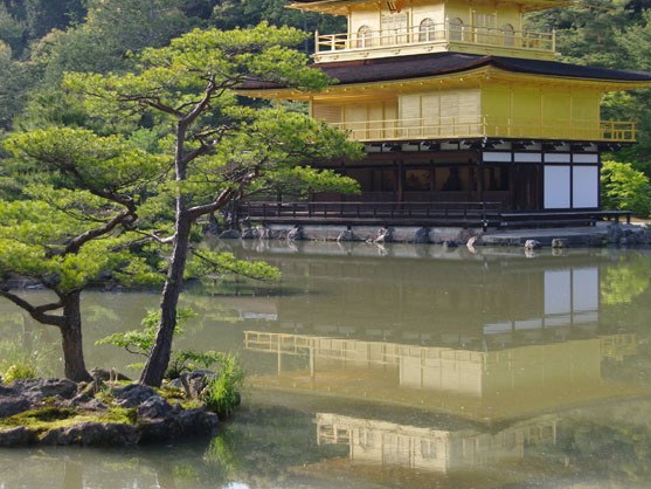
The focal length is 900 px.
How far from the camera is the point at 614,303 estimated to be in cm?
1545

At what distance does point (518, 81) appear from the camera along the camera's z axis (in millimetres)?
27564

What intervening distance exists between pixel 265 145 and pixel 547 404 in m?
3.92

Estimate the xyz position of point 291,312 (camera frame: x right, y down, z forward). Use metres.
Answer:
(-0.55, 1.11, 14.60)

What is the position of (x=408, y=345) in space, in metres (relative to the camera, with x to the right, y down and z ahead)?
(1.10, 1.34, 12.01)

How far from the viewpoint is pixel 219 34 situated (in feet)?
29.7

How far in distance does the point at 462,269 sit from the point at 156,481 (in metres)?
14.2

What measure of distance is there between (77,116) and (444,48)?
1372 centimetres

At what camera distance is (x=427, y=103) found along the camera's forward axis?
28375 mm

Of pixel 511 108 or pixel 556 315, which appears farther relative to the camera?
pixel 511 108

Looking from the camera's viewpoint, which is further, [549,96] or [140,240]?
[549,96]

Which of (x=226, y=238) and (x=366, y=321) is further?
(x=226, y=238)

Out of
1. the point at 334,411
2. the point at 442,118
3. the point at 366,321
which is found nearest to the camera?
the point at 334,411

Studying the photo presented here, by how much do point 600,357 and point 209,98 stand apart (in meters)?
5.77

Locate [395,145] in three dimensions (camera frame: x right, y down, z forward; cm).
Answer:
(225, -318, 2887)

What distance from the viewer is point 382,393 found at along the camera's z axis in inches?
376

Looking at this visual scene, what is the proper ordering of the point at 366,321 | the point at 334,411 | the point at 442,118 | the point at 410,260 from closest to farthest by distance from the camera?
the point at 334,411
the point at 366,321
the point at 410,260
the point at 442,118

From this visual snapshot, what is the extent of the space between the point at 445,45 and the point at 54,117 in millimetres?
14414

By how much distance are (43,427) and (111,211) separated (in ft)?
10.8

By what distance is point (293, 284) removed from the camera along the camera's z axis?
18.1 metres

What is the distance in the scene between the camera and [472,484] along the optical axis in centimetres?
686

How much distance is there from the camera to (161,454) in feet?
25.1

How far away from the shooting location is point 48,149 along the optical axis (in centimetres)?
823
